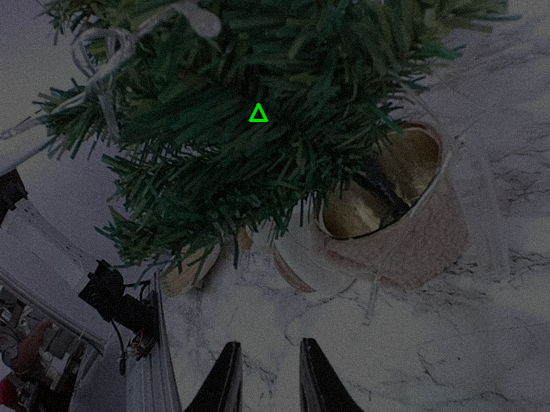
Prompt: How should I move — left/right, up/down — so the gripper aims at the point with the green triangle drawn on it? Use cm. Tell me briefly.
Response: Roughly 0.4 centimeters to the left and 7.3 centimeters up.

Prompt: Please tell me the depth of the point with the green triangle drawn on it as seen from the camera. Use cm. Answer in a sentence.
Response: The camera is 9.6 centimeters from the point with the green triangle drawn on it.

